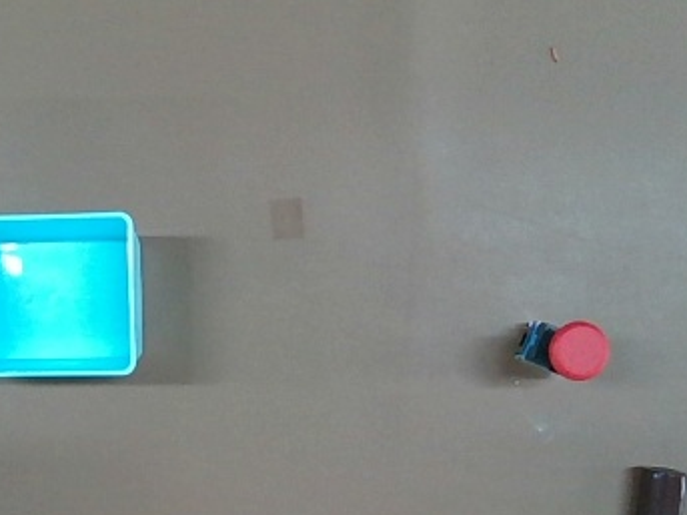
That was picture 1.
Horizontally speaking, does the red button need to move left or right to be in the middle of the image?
Left

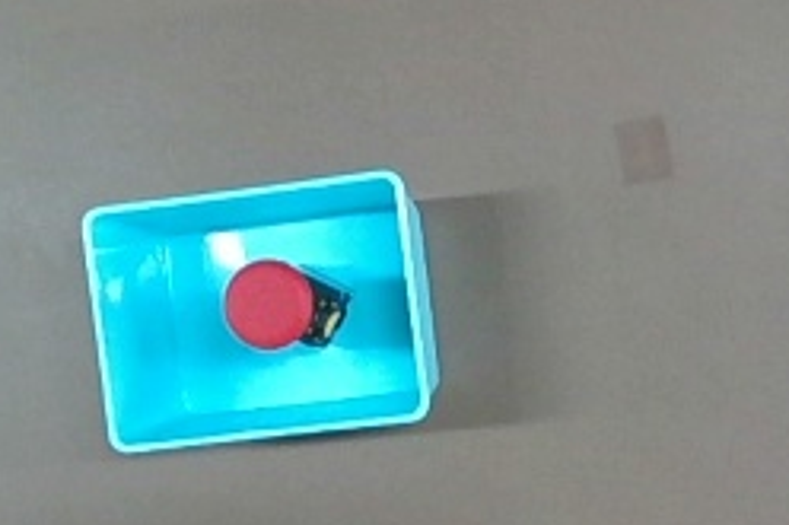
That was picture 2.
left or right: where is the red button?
Left

